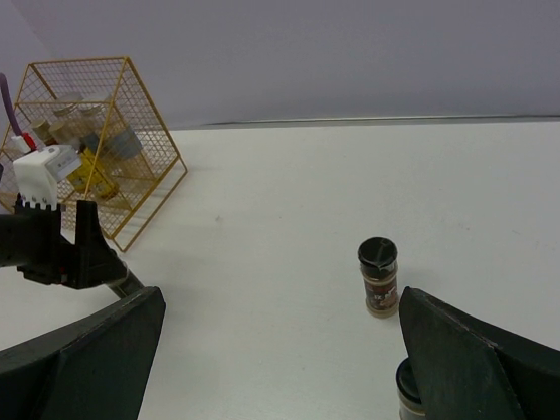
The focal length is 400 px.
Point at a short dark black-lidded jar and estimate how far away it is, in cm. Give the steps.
Pixel: (377, 251)
Endpoints: (363, 277), (397, 276)
Size in the image = √((397 − 363)² + (277 − 276)²) = 34 px
Actual size ≈ 3.5 cm
Depth = focal length × actual size / size in the image = 400 × 3.5 / 34 = 41.2 cm
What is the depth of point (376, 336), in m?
0.459
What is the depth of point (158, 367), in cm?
50.6
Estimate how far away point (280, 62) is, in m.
0.737
